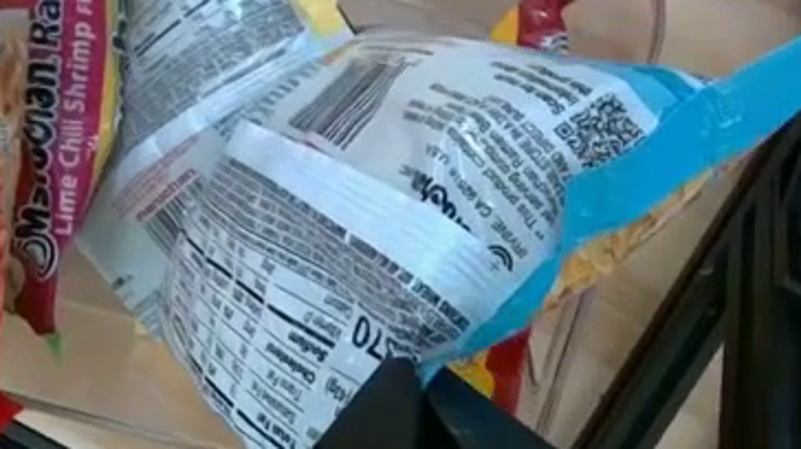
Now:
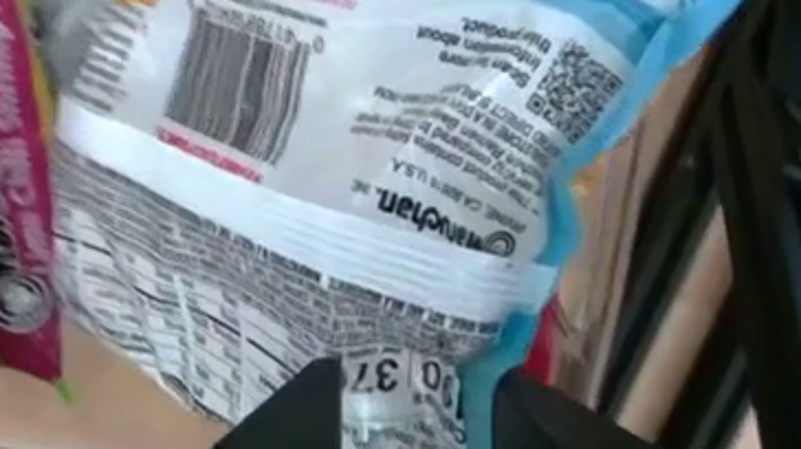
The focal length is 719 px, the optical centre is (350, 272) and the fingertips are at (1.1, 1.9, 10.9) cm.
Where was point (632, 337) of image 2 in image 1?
[630, 438]
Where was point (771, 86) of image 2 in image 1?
[788, 206]
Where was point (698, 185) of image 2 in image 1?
[715, 298]
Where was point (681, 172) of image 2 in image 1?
[698, 281]
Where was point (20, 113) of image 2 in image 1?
[84, 97]
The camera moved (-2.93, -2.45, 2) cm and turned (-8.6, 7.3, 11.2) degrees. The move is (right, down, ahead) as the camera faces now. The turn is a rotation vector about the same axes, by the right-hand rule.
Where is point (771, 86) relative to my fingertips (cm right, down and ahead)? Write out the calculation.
Same point in image 1: (788, 206)
Lens distortion: small
Corrected for the turn = (788, 206) rotated by (8.6, -7.3, -11.2) degrees = (653, 30)
Disparity in x = 653 - 771 = -118 px
Pixels from centre = 653 - 350 = 303 px
Depth = (focal length * move right - pixels from centre * move ahead) / disparity = (719 * (-2.93) - 303 * 2) / (-118) = (-2106.67 - 606) / (-118) = -2712.67 / (-118) = 23.0 cm
Right of the camera = (x - centre x) * depth / focal length = (771 - 350) * 23.0 / 719 = 13.5 cm
Down from the camera = (y - centre y) * depth / focal length = (86 - 272) * 23.0 / 719 = -5.9 cm
Offset = (right, down, depth) - fingertips = (13.5, -5.9, 23.0) - (1.1, 1.9, 10.9) = (12.4, -7.8, 12.1) cm
Would the fingertips close on that exact spot? no
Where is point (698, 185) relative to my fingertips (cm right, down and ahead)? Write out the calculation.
Same point in image 1: (715, 298)
Lens distortion: small
Corrected for the turn = (715, 298) rotated by (8.6, -7.3, -11.2) degrees = (598, 132)
Disparity in x = 598 - 698 = -100 px
Pixels from centre = 598 - 350 = 248 px
Depth = (focal length * move right - pixels from centre * move ahead) / disparity = (719 * (-2.93) - 248 * 2) / (-100) = (-2106.67 - 496) / (-100) = -2602.67 / (-100) = 26.0 cm
Right of the camera = (x - centre x) * depth / focal length = (698 - 350) * 26.0 / 719 = 12.6 cm
Down from the camera = (y - centre y) * depth / focal length = (185 - 272) * 26.0 / 719 = -3.1 cm
Offset = (right, down, depth) - fingertips = (12.6, -3.1, 26.0) - (1.1, 1.9, 10.9) = (11.5, -5.0, 15.1) cm
Would the fingertips close on that exact spot? no
